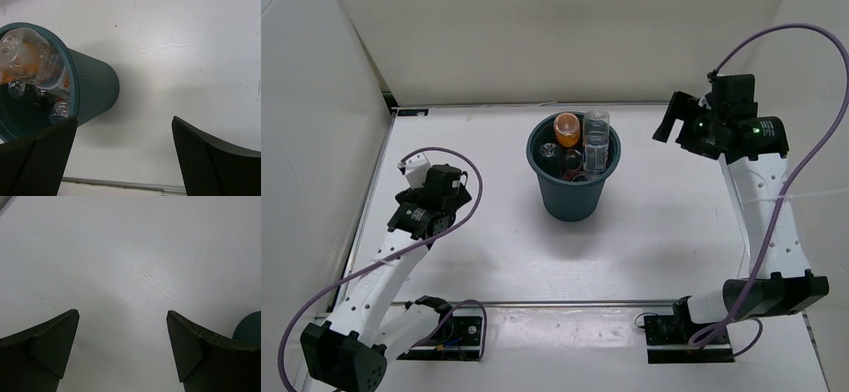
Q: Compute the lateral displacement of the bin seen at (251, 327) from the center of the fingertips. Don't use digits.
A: two hundred forty-five millimetres to the right
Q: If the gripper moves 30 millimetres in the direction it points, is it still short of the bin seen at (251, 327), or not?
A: yes
